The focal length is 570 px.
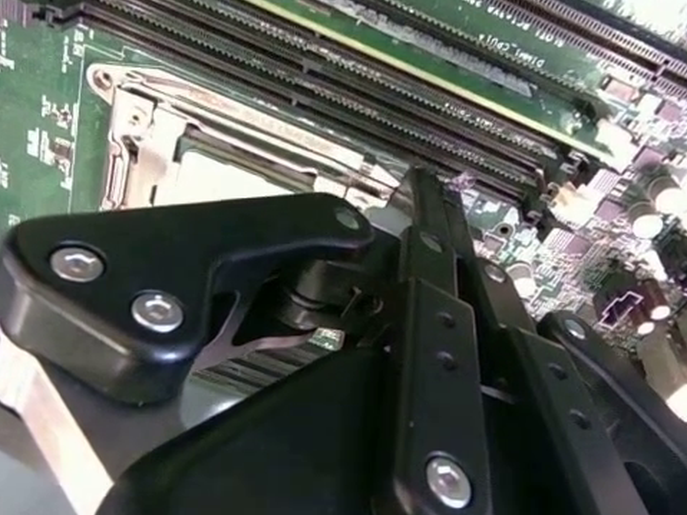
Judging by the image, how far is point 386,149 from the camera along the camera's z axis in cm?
16.0

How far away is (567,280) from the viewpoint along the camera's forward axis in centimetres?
18.1

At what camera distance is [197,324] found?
0.075m

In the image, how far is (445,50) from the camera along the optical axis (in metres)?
0.129

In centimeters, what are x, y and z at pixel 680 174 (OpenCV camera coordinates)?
(9.5, -2.3, 15.3)

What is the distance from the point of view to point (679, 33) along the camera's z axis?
13.1 centimetres

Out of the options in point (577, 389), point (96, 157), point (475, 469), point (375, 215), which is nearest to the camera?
point (475, 469)

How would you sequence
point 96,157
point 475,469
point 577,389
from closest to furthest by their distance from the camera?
point 475,469 < point 577,389 < point 96,157

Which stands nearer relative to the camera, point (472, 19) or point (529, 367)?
point (529, 367)

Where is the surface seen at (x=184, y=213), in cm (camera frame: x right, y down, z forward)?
(-2.6, -0.7, 9.4)

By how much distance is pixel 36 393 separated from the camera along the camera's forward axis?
0.075 m

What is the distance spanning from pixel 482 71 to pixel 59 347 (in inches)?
4.02

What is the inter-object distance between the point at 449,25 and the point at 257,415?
0.110m

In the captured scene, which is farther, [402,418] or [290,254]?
[290,254]

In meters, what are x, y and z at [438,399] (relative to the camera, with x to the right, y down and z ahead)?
(0.012, 0.019, 0.074)

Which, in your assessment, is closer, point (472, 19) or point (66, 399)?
point (66, 399)

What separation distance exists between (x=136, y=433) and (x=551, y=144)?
123 mm

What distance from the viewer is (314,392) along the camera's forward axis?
0.077 meters

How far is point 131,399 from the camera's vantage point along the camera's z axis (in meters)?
0.073

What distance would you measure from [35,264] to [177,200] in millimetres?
108

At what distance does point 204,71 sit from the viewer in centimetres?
15.5

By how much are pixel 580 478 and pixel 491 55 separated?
0.103 metres
